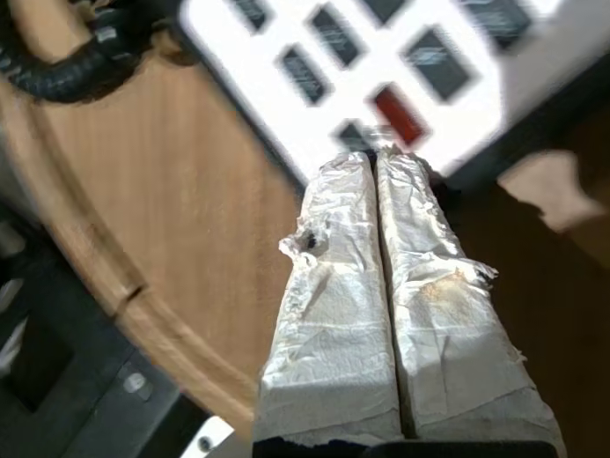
The surface at (77, 155) or the surface at (354, 426), which one's closer? the surface at (354, 426)
Quick check: how far is the surface at (354, 426) from the surface at (284, 363) in inches? 0.5 inches
camera-to-surface at (43, 298) minus camera-to-surface at (533, 112) in inches? 13.0 inches
The surface at (604, 395) vs the surface at (284, 363), which is nearer the lens? the surface at (284, 363)
If I'm looking through this camera, how far away is the surface at (55, 275) in inches? 17.0 inches
